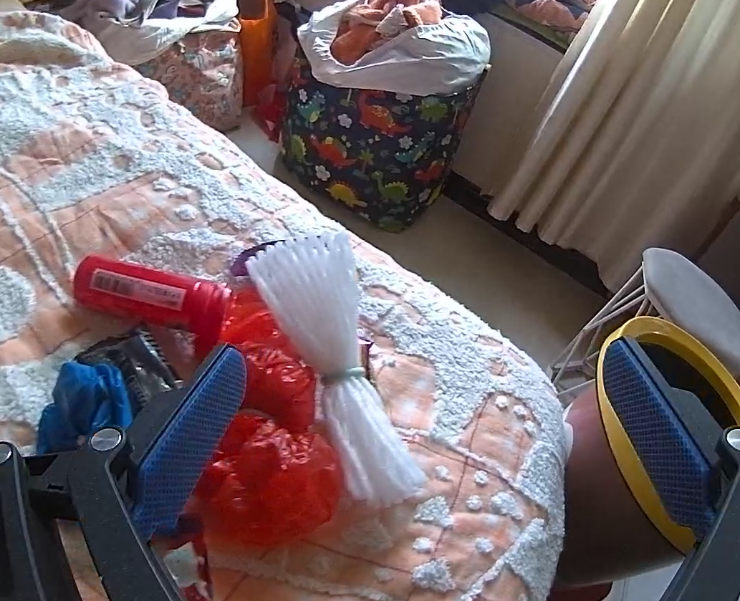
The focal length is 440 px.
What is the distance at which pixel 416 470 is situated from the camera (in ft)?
0.633

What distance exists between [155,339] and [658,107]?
4.258 ft

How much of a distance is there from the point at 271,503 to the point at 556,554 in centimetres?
21.8

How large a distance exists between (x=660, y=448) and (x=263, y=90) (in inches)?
63.85

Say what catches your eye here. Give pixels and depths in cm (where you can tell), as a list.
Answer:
- blue wrapper [83, 403]: 15.7 cm
- red bottle [151, 292]: 21.6 cm
- bedspread [26, 174]

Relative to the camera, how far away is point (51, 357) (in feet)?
0.627

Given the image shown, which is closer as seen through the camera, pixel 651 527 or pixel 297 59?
pixel 651 527

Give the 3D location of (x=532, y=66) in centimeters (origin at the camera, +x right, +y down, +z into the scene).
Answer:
(48.6, -69.8, 113.2)

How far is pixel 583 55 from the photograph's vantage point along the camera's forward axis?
0.934 meters

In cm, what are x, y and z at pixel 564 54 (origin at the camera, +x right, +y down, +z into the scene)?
(53.9, -67.5, 100.3)

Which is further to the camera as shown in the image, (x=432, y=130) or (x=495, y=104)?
(x=495, y=104)

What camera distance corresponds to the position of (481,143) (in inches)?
52.29

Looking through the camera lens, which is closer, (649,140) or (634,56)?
(634,56)

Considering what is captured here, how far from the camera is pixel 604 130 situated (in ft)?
3.412

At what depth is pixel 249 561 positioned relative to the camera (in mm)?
170

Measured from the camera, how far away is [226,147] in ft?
1.239

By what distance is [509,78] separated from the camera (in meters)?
1.183

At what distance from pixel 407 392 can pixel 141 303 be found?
0.548 feet
